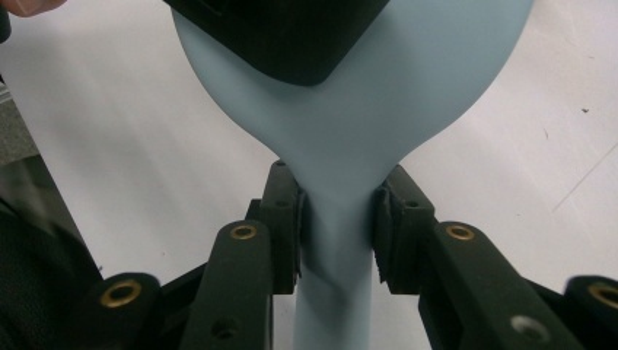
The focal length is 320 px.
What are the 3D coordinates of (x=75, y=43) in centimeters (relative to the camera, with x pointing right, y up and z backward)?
(-16.3, 9.2, -21.9)

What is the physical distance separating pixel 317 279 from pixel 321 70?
57 millimetres

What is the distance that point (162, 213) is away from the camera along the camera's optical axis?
0.169 m

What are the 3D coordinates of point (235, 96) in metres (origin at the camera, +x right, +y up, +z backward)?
(-0.018, 0.019, -0.079)

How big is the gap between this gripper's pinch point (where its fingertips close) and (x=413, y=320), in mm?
84

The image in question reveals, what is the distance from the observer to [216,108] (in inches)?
7.84

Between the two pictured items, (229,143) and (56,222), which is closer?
(229,143)

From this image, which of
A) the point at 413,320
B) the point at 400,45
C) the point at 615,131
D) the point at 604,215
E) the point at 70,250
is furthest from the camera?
the point at 70,250

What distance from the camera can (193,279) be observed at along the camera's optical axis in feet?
0.222

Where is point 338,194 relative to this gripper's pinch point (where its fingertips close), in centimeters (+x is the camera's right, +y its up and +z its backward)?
(0.0, 0.1, 2.4)

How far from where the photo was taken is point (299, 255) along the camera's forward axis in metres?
0.084

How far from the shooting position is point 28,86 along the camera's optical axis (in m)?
0.202

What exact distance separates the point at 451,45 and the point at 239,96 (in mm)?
52

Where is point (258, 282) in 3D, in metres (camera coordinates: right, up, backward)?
(-0.009, -0.019, -0.057)

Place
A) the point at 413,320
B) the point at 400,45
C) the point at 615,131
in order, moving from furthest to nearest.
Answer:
the point at 615,131 > the point at 413,320 > the point at 400,45

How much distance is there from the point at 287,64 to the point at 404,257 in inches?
2.06

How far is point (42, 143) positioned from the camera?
18.5 centimetres

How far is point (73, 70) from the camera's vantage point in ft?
0.684

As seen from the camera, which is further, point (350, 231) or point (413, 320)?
point (413, 320)

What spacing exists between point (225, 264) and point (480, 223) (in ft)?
0.512

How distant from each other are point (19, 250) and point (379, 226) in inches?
10.80

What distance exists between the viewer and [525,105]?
209 mm

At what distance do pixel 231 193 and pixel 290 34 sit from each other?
126 millimetres

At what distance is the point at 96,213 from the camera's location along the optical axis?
16.8 centimetres

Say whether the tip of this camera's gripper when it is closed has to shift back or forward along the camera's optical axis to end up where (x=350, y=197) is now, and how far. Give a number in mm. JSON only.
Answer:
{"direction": "back", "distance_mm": 24}

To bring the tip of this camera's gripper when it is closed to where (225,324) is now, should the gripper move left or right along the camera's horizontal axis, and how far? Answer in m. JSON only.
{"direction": "left", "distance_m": 0.022}

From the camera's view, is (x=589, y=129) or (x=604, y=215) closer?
(x=604, y=215)
